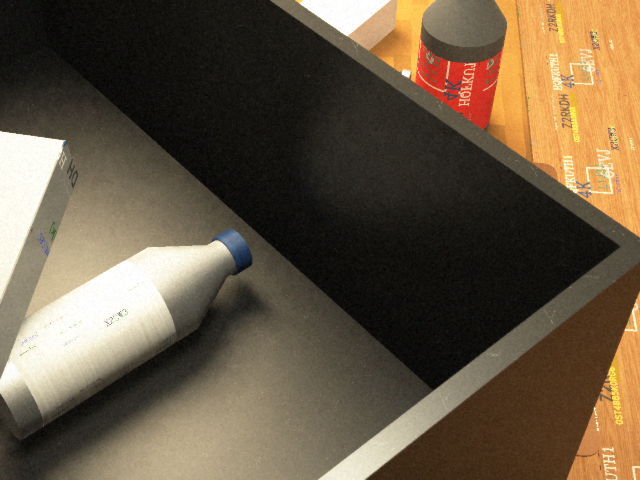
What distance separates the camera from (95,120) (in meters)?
0.843

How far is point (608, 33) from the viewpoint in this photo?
217.7 centimetres

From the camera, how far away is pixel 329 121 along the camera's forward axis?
0.602 meters

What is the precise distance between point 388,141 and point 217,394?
0.694ft

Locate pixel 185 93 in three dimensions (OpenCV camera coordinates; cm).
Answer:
(-9.8, -10.7, 73.8)

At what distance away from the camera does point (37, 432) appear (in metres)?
0.639

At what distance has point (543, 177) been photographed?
490 mm

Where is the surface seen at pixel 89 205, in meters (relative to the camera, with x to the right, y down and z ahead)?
(-0.177, -0.027, 0.776)

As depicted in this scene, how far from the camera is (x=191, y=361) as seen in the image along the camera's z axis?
678mm

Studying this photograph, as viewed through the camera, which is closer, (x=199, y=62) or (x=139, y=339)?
(x=139, y=339)

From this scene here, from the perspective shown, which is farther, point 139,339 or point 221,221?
point 221,221

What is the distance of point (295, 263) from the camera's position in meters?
0.734

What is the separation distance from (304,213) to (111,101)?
26.1cm

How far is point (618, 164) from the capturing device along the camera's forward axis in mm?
1896

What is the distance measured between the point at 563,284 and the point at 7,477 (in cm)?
35.4

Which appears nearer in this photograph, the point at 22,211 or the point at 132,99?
the point at 22,211

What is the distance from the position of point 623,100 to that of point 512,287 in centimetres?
159.7

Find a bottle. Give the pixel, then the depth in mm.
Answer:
(112, 327), 625 mm
